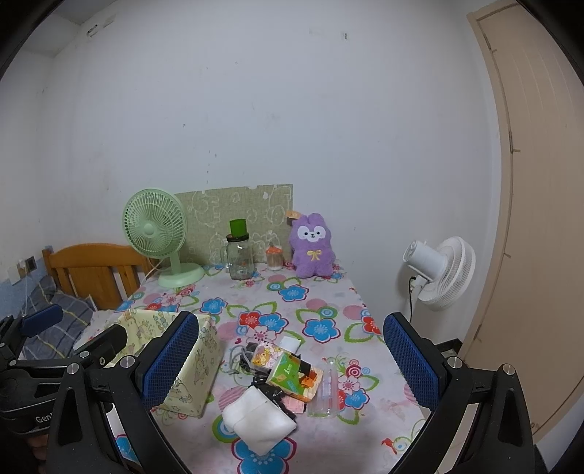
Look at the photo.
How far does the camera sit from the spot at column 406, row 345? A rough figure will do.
8 cm.
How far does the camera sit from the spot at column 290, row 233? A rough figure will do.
76 cm.
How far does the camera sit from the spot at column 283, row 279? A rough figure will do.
69 cm.
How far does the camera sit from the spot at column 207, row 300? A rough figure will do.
59 cm.
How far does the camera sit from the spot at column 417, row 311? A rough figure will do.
96 cm.
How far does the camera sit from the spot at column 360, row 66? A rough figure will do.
59 cm.
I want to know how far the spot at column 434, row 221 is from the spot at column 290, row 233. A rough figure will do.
61 cm.
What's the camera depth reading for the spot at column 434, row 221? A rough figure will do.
80 cm.
